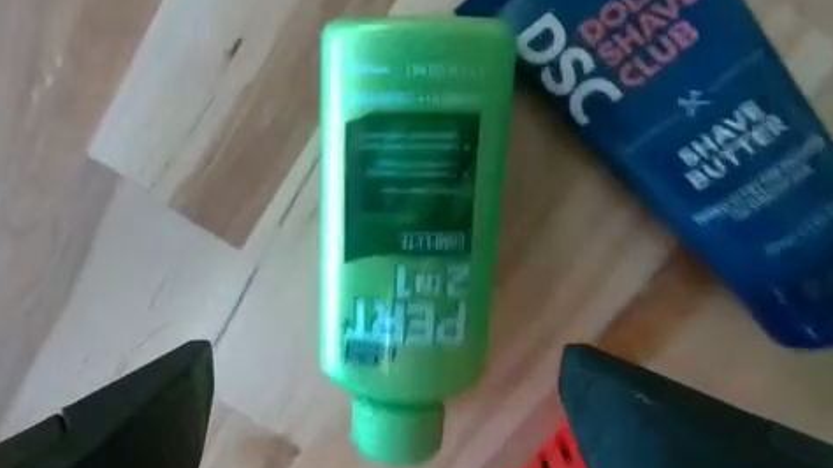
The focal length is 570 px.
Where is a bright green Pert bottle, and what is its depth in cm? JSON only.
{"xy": [419, 71], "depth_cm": 10.3}
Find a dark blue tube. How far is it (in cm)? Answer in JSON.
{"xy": [649, 57], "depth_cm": 11.0}
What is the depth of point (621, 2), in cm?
11.1
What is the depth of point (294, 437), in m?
0.16
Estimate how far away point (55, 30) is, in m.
0.13
